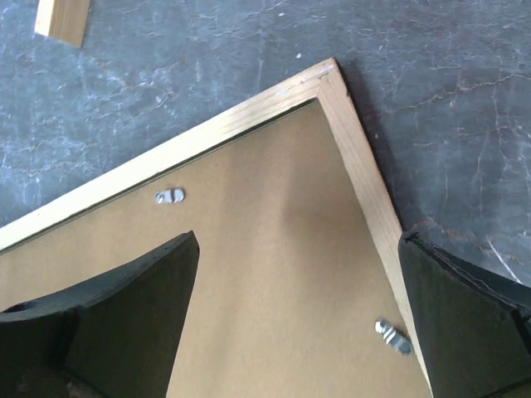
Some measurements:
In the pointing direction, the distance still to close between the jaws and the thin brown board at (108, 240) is 52 millimeters.
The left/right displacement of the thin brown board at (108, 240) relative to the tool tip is 131 millimeters to the left.
